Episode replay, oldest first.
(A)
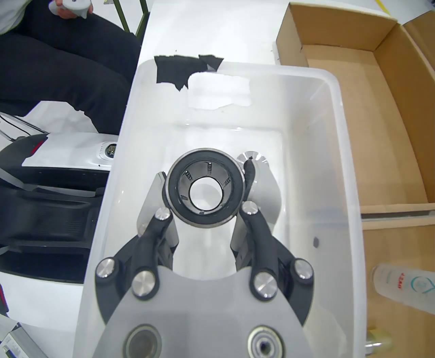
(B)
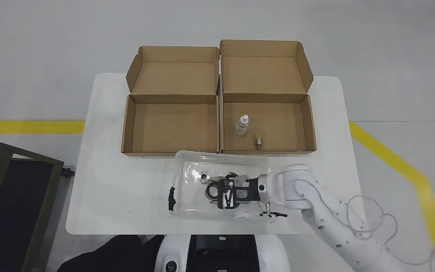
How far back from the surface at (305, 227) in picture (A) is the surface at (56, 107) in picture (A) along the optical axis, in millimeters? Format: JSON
{"result_mm": 741}
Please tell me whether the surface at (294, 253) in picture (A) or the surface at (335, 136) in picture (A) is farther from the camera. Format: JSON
{"result": "surface at (294, 253) in picture (A)"}
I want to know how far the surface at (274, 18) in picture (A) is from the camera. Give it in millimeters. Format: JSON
{"result_mm": 319}
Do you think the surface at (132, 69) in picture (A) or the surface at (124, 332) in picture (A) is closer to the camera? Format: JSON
{"result": "surface at (124, 332) in picture (A)"}
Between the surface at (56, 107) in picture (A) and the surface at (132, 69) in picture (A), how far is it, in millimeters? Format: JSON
{"result_mm": 793}
